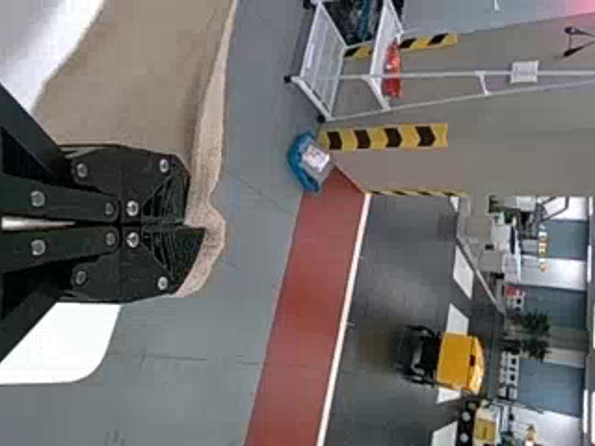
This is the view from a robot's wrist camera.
pixel (26, 422) distance to camera:
1.25 m
depth reading for pixel (277, 411):
2.33 m
distance from camera to pixel (588, 233):
11.79 m
closer to viewer pixel (359, 203) vs pixel (313, 103):
Pixel (313, 103)
real distance pixel (313, 103) to pixel (26, 422):
1.92 m
pixel (287, 324) distance to camera:
2.37 m
